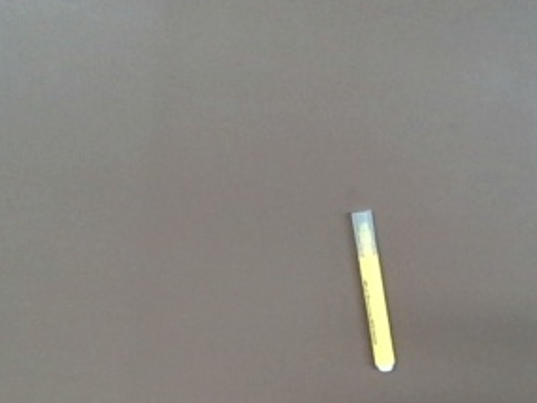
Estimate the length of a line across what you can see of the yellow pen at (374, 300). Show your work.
Physical span ~ 13.3 cm
Edges: (360, 212), (386, 372)
Span in pixels = sqrt((386 - 360)**2 + (372 - 212)**2) = 162 px
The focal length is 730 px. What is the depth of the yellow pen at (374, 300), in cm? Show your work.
Depth = focal length * physical span / span in pixels = 730 * 13.3 / 162 = 59.9 cm
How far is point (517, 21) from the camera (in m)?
0.545
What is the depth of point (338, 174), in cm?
56.5
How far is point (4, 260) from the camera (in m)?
0.570
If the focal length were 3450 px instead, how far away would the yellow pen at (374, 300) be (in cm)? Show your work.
Depth = focal length * physical span / span in pixels = 3450 * 13.3 / 162 = 283.2 cm
